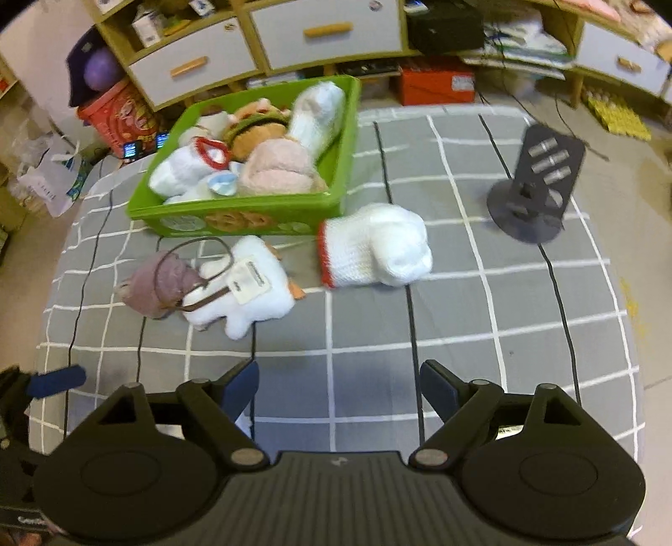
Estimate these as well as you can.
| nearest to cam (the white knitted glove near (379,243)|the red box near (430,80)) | white knitted glove |
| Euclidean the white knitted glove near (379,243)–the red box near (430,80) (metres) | 0.802 |
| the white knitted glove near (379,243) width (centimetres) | 8.6 |
